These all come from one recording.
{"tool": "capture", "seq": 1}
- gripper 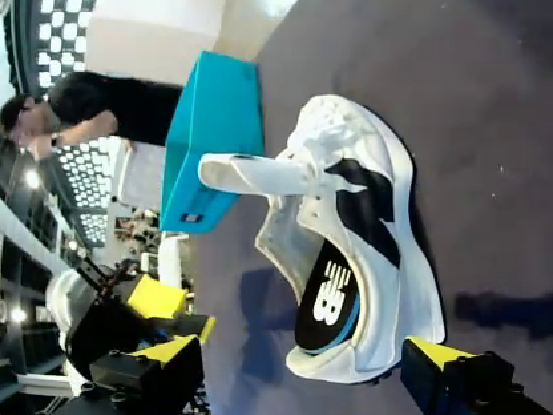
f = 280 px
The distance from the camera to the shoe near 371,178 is 22.0 cm.
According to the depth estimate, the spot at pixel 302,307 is 20.7 cm from the camera.
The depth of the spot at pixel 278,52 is 51.5 cm.
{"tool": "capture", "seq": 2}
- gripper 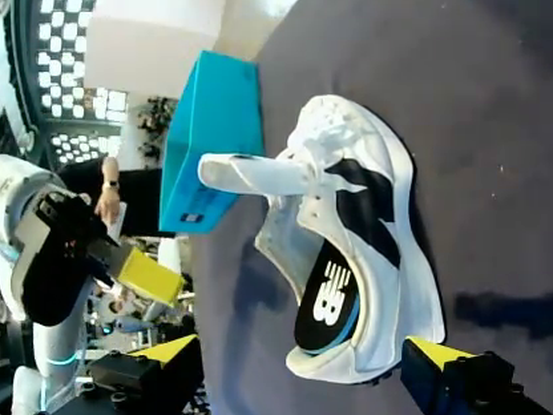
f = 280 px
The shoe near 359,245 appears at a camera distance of 18.1 cm.
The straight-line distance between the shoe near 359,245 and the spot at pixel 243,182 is 8.7 cm.
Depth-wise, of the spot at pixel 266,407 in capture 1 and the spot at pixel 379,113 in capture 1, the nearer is the spot at pixel 379,113 in capture 1.
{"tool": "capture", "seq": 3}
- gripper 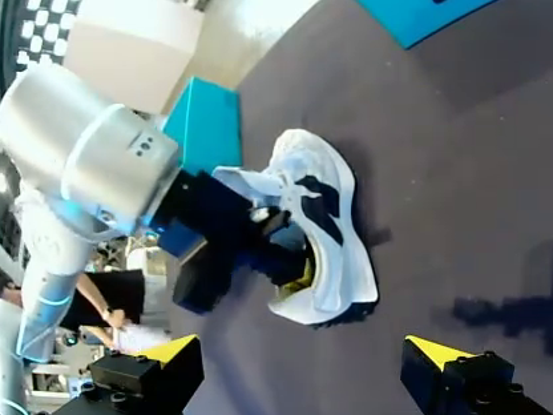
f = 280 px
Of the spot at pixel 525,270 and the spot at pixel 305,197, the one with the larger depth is the spot at pixel 305,197.
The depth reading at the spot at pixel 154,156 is 20.5 cm.
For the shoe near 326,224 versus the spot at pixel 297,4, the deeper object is the spot at pixel 297,4.
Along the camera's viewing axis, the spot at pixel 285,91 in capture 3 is 54.7 cm out.
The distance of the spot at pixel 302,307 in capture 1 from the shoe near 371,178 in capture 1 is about 11.8 cm.
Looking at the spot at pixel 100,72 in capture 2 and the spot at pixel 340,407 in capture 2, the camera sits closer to the spot at pixel 340,407 in capture 2.
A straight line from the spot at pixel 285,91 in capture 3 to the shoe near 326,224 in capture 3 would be 35.3 cm long.
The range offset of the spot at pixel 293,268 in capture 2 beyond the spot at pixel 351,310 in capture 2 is 5.2 cm.
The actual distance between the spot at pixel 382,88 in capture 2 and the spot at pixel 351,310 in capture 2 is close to 23.6 cm.
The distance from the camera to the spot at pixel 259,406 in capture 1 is 44.5 cm.
